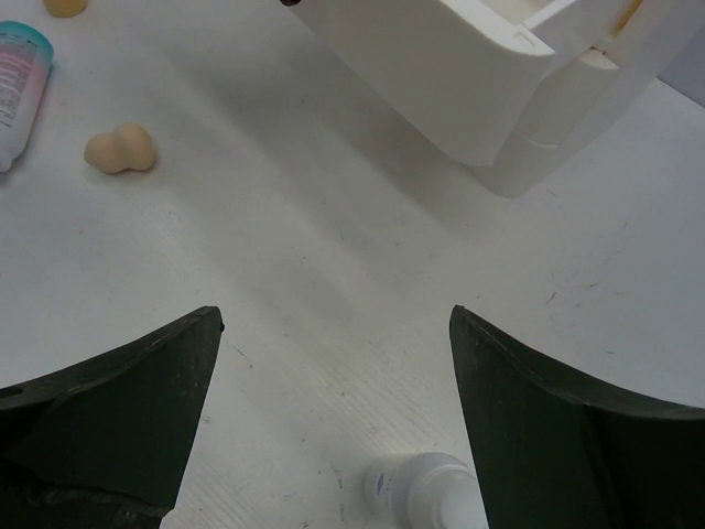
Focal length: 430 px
Prompt: For a loop over y counting down from height-1 in top-left-origin pixel coordinates, which is reached first, the small white bottle located at [430, 496] or the tube?
Response: The small white bottle.

Prompt: Relative to the sponge, is steering to the right a move away from or toward it?
Response: Away from.

Prompt: To slide the tube away from the centre of the photo, which side of it should I push, left or right?
Response: Right.

Prompt: If x increases rightward in the image, is the image x of the small white bottle located at [430, 496] minus the image x of the tube positive or negative?
Response: Positive.

Prompt: If a sensor reports each object's distance from the lens in meters, which reading would be lower, the small white bottle located at [430, 496] or the sponge?
Response: The small white bottle.

Prompt: Which way should the camera turn, right or left, for the sponge to still be visible after whatever is at the centre of the current view has left the frame?
Response: Left.

